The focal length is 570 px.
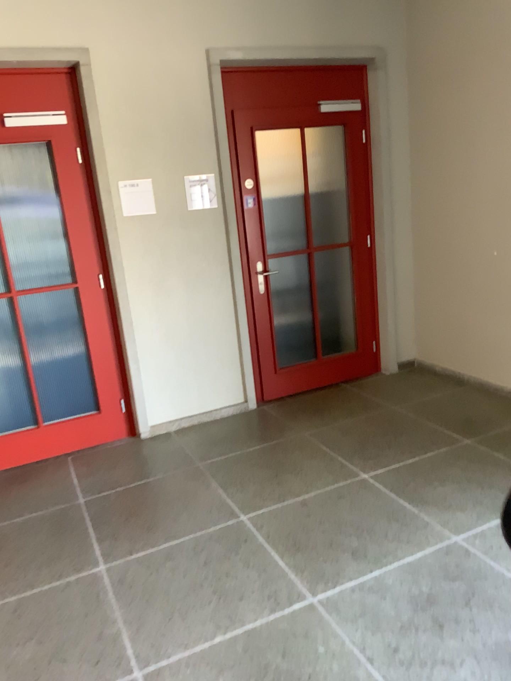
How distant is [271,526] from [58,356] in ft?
6.05

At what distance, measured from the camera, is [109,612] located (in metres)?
2.22

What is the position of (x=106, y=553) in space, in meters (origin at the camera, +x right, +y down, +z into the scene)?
(-0.68, 1.02, 2.61)

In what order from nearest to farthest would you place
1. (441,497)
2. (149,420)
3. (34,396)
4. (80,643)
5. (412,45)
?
(80,643)
(441,497)
(34,396)
(149,420)
(412,45)

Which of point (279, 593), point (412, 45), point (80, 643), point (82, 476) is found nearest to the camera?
point (80, 643)

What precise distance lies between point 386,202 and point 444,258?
24.6 inches

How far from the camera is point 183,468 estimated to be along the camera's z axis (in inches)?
132

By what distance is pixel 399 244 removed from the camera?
4.54 m

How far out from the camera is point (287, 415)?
4.03 metres

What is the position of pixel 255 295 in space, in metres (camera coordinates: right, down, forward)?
(0.01, -0.28, 4.13)

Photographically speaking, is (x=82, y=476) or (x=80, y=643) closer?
(x=80, y=643)

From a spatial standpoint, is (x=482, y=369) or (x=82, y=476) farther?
(x=482, y=369)

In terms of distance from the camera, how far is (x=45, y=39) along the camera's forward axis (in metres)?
3.25

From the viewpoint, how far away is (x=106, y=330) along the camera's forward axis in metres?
3.75

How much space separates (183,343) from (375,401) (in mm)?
1450

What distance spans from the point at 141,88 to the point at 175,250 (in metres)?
1.02

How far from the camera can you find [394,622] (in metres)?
2.03

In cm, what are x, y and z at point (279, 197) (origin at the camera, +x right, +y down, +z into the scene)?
(19, -100, 417)

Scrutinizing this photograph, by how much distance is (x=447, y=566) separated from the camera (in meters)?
2.28

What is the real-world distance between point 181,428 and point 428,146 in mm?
2727

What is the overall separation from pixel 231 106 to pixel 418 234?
177cm

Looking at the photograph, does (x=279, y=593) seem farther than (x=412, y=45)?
No

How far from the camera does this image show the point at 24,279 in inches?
137
